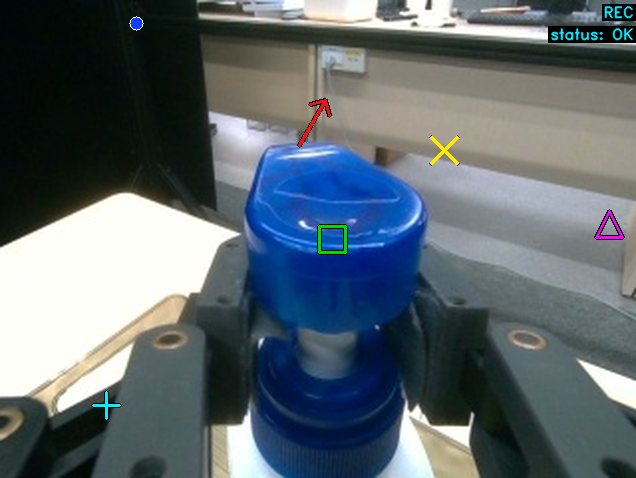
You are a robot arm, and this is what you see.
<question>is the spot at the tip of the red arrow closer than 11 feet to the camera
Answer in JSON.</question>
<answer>{"result": true}</answer>
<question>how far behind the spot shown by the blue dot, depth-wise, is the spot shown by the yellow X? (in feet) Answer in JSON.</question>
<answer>{"result_ft": 0.7}</answer>
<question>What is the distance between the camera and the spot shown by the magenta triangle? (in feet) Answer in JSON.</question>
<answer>{"result_ft": 5.9}</answer>
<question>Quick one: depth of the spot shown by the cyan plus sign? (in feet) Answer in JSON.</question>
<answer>{"result_ft": 0.2}</answer>
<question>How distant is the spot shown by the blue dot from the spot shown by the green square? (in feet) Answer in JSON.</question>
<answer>{"result_ft": 4.9}</answer>
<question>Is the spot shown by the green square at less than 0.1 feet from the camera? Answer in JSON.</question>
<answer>{"result": false}</answer>
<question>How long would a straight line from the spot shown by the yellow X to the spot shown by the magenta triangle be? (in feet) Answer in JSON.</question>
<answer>{"result_ft": 2.7}</answer>
